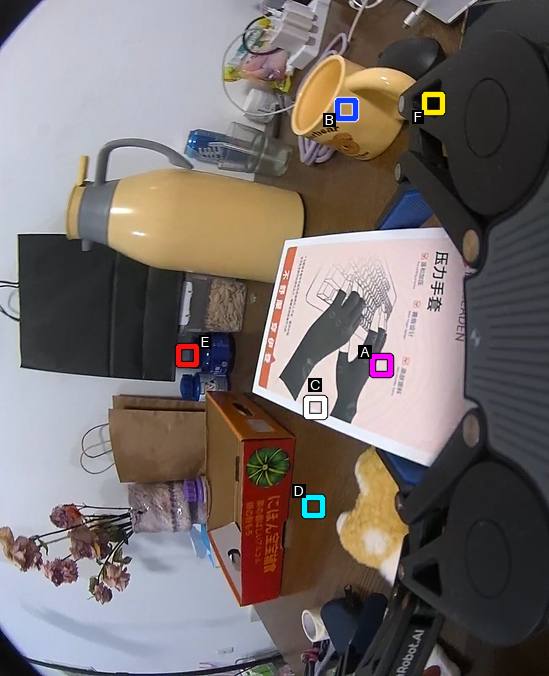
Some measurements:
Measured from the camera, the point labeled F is 2.7 inches away.
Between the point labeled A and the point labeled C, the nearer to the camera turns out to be the point labeled A.
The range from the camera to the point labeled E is 26.0 inches.
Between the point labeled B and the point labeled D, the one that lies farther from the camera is the point labeled D.
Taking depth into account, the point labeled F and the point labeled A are 3.8 inches apart.
